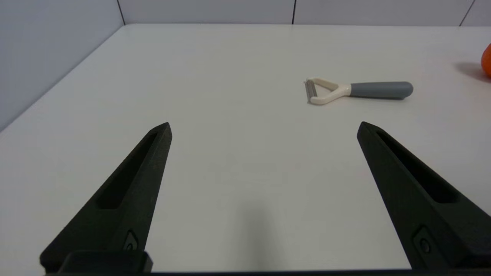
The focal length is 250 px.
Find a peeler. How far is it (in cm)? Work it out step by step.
Pixel: (392, 89)
Endpoints: (306, 90), (409, 95)
Span in pixels = √((409 - 306)² + (95 - 90)²) = 103 px
Real span ≈ 13.9 cm
Distance from the camera = focal length · real span / span in pixels = 250 · 13.9 / 103 = 33.7 cm
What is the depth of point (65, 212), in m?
0.216
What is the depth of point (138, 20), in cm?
57.9
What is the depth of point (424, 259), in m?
0.076
